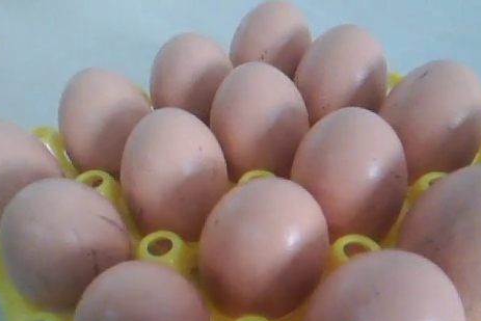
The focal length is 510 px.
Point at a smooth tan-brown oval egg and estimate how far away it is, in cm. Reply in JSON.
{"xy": [63, 234], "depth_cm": 16.1}
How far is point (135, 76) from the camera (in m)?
0.36
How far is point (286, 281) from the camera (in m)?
0.15
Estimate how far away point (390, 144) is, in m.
0.18
